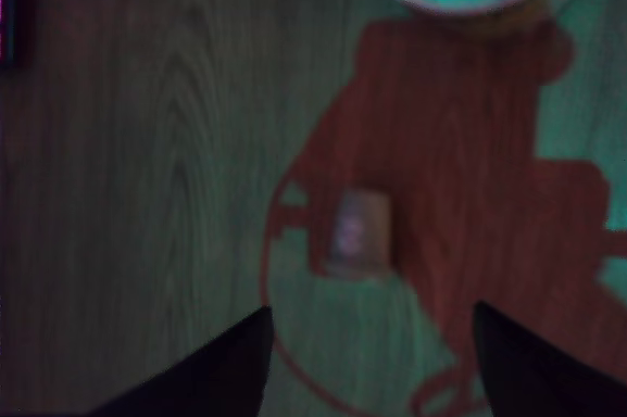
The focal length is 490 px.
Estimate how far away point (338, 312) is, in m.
0.28
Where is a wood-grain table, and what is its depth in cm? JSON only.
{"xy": [130, 164], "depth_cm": 32.5}
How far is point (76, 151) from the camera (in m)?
0.34
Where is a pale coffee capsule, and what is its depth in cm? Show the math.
Location: (356, 232)
Endpoints: (357, 278), (371, 190)
Apparent span = √((371 - 357)² + (278 - 190)²) = 89 px
Physical span ≈ 4.4 cm
Depth = focal length · physical span / apparent span = 490 · 4.4 / 89 = 24.2 cm
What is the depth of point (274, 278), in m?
0.29
